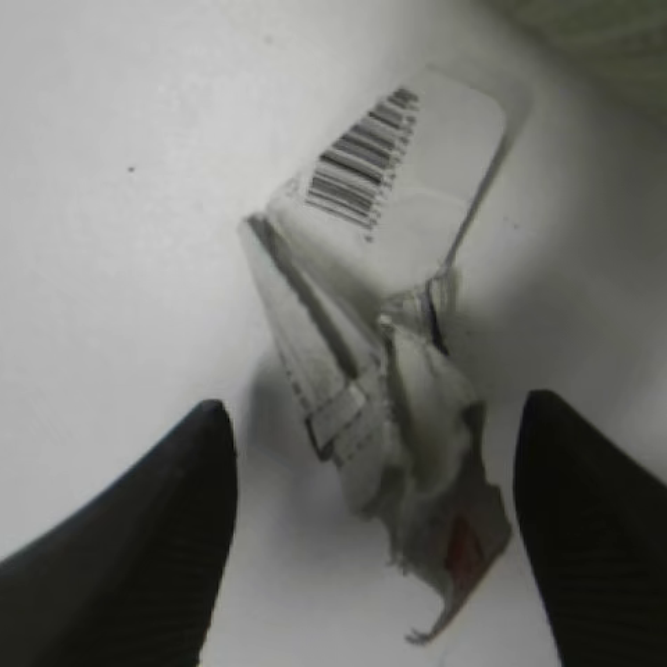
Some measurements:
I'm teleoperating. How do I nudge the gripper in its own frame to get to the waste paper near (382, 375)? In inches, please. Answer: 0.0 in to the right, 0.7 in up, 0.1 in back
